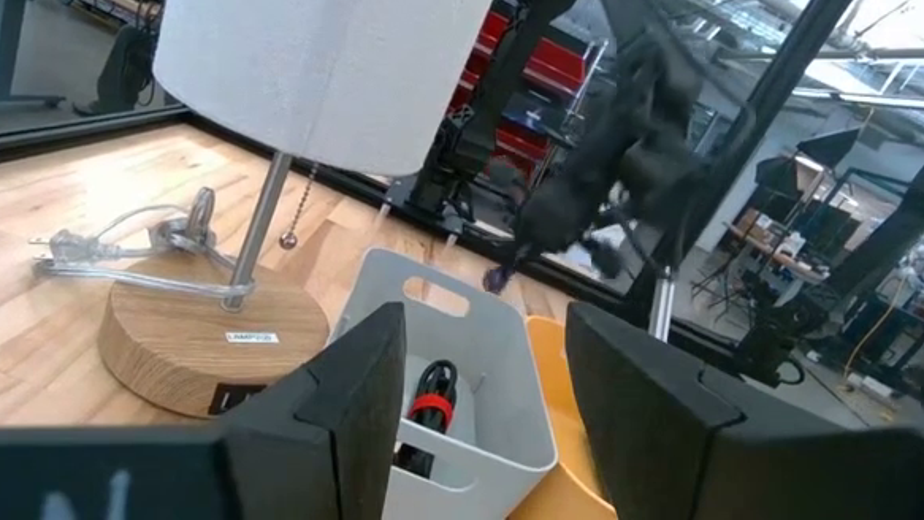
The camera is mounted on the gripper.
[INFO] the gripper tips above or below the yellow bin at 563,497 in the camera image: above
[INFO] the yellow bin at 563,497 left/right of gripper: right
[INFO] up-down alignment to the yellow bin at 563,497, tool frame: down 16.7 cm
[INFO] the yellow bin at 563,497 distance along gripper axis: 11.3 cm
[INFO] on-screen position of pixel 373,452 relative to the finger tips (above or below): below
